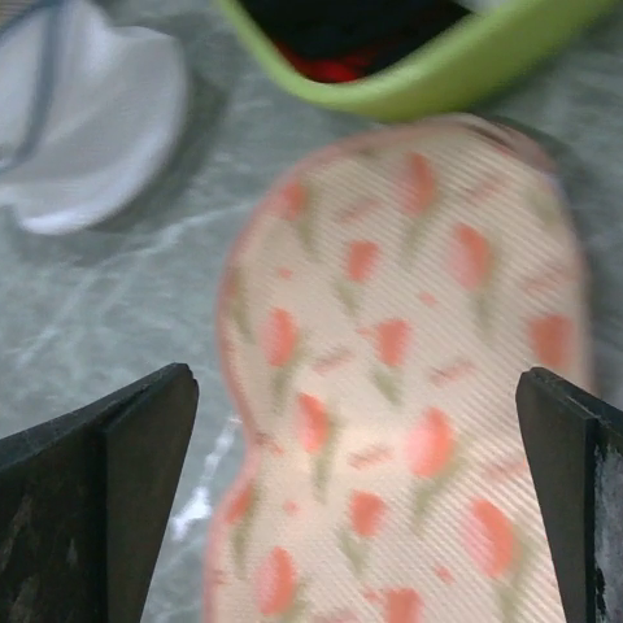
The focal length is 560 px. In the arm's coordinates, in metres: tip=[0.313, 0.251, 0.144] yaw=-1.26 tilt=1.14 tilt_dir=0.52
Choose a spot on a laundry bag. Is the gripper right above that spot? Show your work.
Laundry bag: at (401, 390)
Where the gripper would land: (464, 401)
Offset right in the picture ≈ -0.029 m
Offset up in the picture ≈ 0.006 m
Picture right, in the arm's axes = (cos(yaw), sin(yaw)) = (cos(-1.26), sin(-1.26)) = (0.306, -0.952)
Picture up, in the arm's axes = (-sin(yaw), cos(yaw)) = (0.952, 0.306)
Move = offset right × picture right + offset up × picture up = -0.029 × (0.306, -0.952) + 0.006 × (0.952, 0.306) = (-0.003, 0.029) m
Goal = tip + move = (0.313, 0.251) + (-0.003, 0.029) = (0.310, 0.280) m
Length of the move = √((-0.003)² + 0.029²) = 0.029 m
Lined up (within 0.02 m)? 0.029 ≥ 0.02, so no
